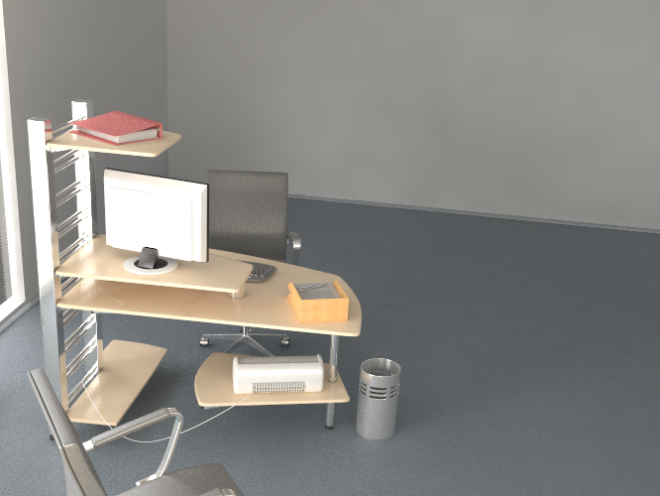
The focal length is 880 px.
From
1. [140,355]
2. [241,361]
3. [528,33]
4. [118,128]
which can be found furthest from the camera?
[528,33]

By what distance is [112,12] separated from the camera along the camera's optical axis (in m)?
6.89

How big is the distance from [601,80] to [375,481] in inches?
200

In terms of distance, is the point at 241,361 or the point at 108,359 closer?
the point at 241,361

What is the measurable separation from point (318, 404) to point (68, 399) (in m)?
1.29

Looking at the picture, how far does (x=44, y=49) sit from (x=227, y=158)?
293 centimetres

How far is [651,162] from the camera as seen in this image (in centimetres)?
805

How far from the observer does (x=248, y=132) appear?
333 inches

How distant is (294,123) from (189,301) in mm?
4401

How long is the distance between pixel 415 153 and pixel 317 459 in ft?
14.9

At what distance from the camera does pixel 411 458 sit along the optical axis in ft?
14.2

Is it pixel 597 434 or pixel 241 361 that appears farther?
pixel 597 434

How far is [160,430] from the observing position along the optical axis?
449 centimetres

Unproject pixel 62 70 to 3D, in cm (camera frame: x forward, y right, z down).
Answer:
(609, -177, -118)

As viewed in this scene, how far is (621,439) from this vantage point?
460 centimetres

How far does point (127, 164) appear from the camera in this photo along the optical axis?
751cm

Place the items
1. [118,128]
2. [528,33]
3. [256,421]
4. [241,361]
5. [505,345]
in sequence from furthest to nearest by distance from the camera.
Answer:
[528,33], [505,345], [256,421], [241,361], [118,128]

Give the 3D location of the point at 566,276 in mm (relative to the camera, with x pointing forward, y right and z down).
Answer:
(6956, 1903, 226)

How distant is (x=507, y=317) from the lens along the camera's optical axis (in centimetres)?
609

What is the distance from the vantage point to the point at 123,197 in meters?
4.13

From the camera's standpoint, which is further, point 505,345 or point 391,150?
point 391,150

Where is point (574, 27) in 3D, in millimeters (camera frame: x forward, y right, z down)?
(7763, 2173, -1962)

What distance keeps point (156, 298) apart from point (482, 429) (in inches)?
72.4
